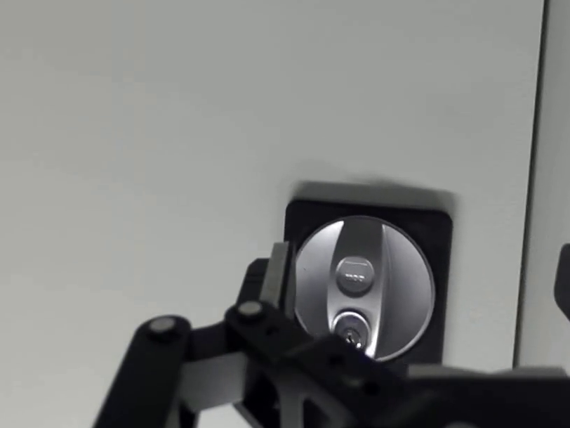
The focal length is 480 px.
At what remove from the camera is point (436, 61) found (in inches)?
9.67

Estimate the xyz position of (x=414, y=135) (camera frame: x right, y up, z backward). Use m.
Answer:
(0.069, 0.042, -0.249)

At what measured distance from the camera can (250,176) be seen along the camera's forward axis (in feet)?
0.934

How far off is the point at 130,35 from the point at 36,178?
0.116 meters

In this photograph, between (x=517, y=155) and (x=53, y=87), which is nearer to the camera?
(x=517, y=155)

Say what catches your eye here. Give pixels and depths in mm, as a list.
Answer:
- round silver lock knob (403, 277): 245 mm

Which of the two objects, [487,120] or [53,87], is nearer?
[487,120]

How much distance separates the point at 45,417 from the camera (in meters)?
0.364

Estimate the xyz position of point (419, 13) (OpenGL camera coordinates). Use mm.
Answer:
(73, 108, -250)

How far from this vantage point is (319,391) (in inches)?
3.39

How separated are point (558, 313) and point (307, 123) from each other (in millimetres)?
169

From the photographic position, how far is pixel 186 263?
1.004 ft

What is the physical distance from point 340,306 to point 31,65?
257 millimetres

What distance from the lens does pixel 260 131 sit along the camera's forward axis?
11.01 inches

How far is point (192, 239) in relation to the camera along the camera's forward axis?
302 millimetres

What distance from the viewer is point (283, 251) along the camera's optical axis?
14.8 centimetres
